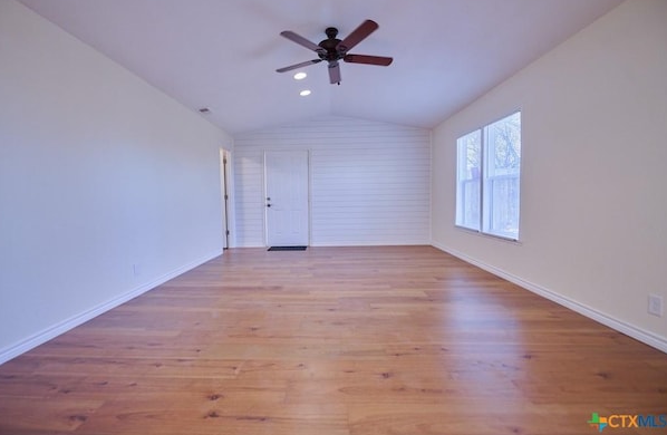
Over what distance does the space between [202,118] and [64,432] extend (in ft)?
14.1

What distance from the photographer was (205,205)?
480 cm

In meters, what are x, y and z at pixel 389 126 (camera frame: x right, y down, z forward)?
(1.15, -1.88, 6.03)

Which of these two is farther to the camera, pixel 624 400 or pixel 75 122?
pixel 75 122

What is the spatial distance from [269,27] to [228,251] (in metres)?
4.20

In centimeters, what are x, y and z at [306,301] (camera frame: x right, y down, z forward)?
(-27, 82, 288)

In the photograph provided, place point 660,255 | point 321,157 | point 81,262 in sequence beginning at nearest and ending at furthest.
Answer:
point 660,255, point 81,262, point 321,157

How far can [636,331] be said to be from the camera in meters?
2.09

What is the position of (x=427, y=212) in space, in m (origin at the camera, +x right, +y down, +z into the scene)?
(1.95, -0.11, 6.14)

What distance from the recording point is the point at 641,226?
2.05 m

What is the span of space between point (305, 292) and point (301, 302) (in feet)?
0.99

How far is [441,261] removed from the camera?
15.2 feet

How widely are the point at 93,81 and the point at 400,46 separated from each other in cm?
287

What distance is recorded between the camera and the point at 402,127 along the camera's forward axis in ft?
19.8

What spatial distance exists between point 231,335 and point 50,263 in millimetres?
1414

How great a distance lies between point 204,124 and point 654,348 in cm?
554

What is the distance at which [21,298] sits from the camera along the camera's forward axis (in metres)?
1.89

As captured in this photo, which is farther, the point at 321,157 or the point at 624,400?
the point at 321,157

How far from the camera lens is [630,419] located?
1.36 meters

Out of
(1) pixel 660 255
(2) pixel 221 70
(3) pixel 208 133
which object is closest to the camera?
(1) pixel 660 255

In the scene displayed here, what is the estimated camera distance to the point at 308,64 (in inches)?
110

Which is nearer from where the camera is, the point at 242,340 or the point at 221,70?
the point at 242,340

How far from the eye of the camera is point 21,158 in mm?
1871
